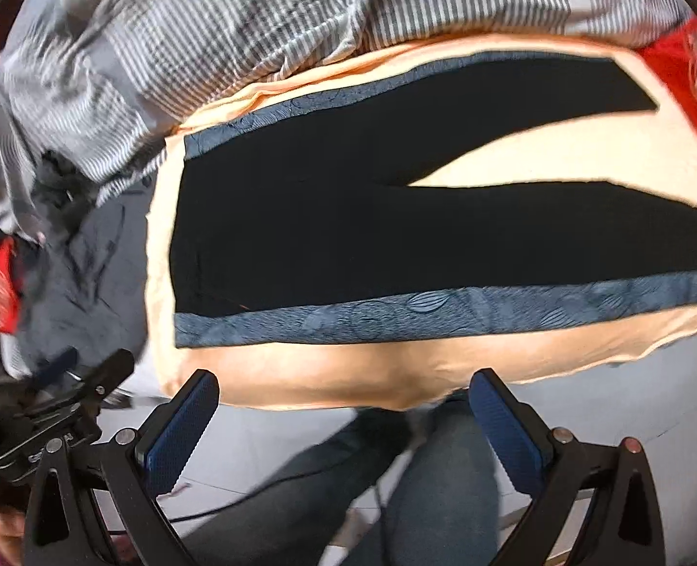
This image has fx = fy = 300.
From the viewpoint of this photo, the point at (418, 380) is 35 centimeters away.
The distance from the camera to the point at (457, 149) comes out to 32 centimeters.
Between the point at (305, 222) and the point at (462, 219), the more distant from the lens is the point at (305, 222).
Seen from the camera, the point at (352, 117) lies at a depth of 37 centimeters.
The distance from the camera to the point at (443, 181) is 33 centimeters.
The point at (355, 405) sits 38 centimeters from the camera.
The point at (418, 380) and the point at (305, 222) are 24 centimeters apart.
